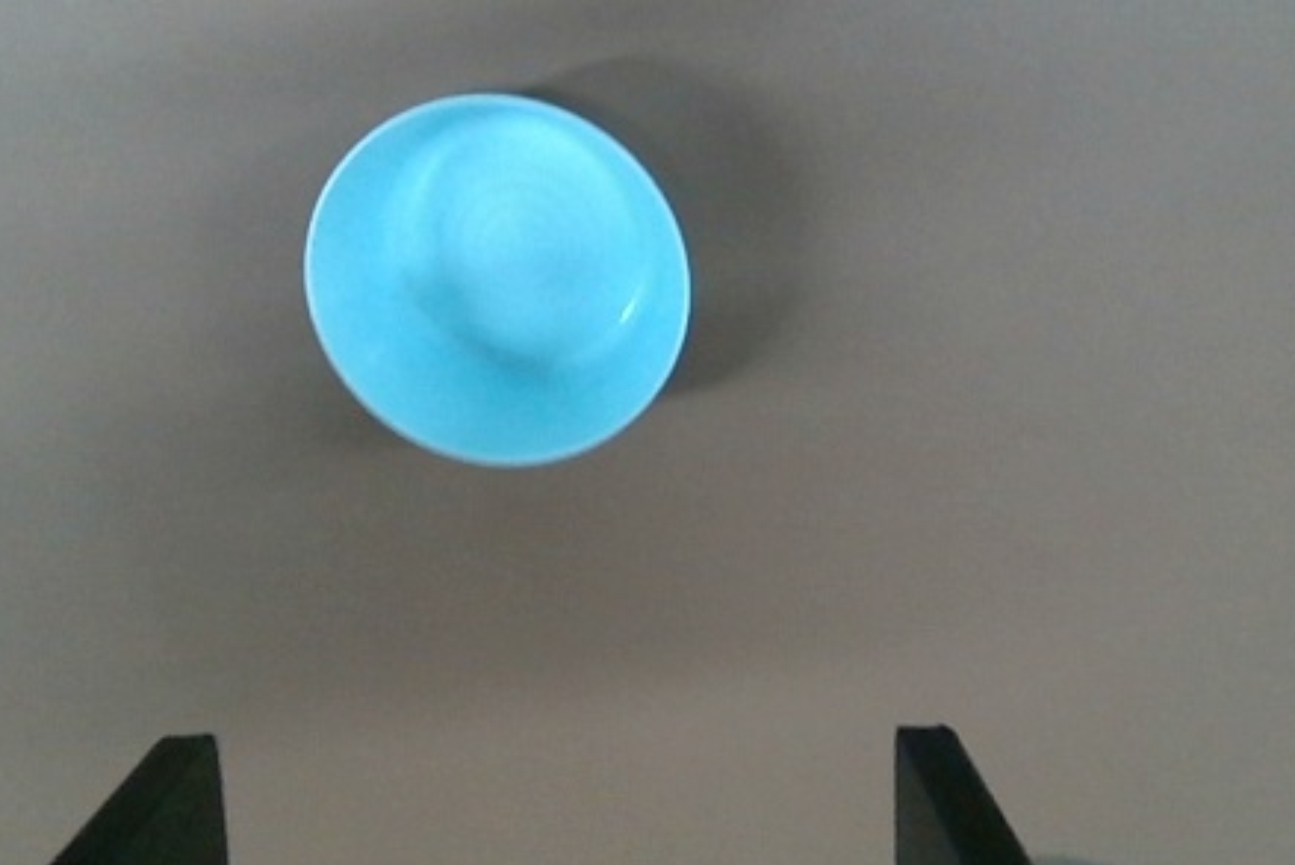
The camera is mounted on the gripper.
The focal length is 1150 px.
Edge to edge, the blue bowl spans 12.1 cm.
